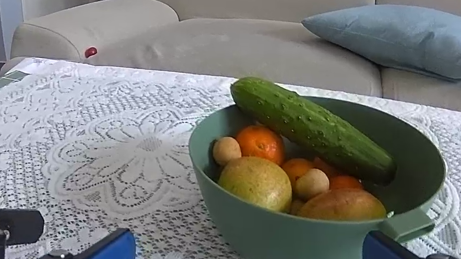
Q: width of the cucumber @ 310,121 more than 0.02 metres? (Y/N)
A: Y
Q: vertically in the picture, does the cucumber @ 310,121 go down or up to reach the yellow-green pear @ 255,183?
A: Down
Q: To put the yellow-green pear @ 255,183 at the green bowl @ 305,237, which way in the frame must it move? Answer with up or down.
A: Down
